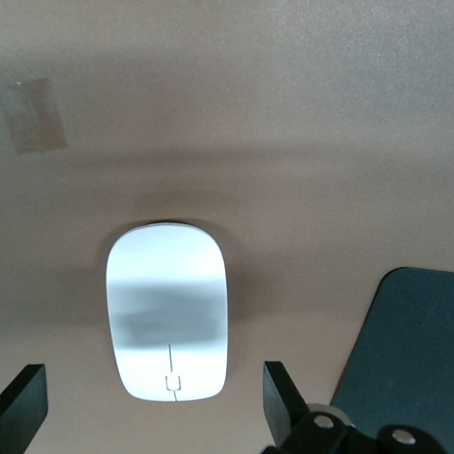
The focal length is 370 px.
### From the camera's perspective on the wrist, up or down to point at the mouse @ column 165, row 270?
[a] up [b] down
[a] up

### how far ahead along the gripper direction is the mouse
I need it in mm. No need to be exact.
16 mm

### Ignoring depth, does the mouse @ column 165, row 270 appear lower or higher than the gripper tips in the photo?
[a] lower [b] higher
[b] higher

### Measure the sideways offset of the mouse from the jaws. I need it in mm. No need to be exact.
3 mm right

